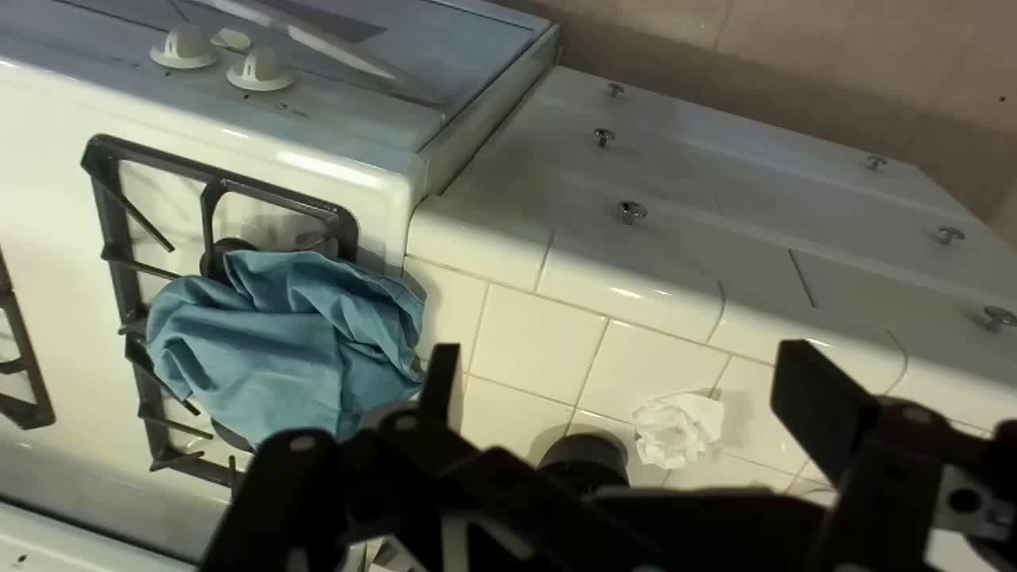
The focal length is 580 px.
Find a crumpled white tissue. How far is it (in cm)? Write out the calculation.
Position in the image: (676, 431)
Endpoints: (635, 437), (723, 424)
Span in pixels = √((723 − 635)² + (437 − 424)²) = 89 px
Real span ≈ 8.5 cm
Distance from the camera = focal length × real span / span in pixels = 580 × 8.5 / 89 = 55.4 cm
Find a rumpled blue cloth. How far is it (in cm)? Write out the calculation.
Position in the image: (278, 357)
Endpoints: (146, 344), (416, 353)
Span in pixels = √((416 − 146)² + (353 − 344)²) = 270 px
Real span ≈ 24.5 cm
Distance from the camera = focal length × real span / span in pixels = 580 × 24.5 / 270 = 52.6 cm
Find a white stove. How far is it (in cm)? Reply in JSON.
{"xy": [47, 206], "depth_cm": 56.9}
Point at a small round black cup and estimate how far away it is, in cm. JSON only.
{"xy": [585, 454], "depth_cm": 58.7}
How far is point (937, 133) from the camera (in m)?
1.22
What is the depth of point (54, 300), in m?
0.64
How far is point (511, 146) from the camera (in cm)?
69.2
